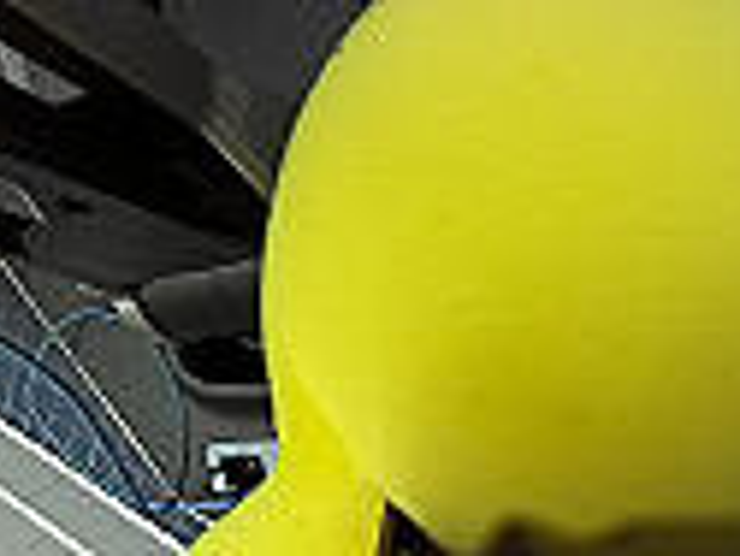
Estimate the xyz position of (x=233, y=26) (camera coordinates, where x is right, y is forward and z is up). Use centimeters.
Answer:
(-10.8, 40.7, 20.0)

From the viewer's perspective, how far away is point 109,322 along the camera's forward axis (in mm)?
450

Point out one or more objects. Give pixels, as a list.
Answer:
- sponge [565,269]

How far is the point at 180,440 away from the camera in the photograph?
0.447 m

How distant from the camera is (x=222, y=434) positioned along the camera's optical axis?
16.89 inches

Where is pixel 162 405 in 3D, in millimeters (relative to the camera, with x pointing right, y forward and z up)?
(-182, 446, -112)

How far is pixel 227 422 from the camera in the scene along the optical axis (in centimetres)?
42.4

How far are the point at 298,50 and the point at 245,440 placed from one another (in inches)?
12.30

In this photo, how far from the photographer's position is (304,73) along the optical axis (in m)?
0.390

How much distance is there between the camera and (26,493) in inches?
35.55

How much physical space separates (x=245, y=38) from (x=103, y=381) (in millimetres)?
326

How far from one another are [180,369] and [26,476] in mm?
781

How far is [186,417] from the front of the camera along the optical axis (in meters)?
0.439

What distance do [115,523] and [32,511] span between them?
142 mm

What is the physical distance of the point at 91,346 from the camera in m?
0.460
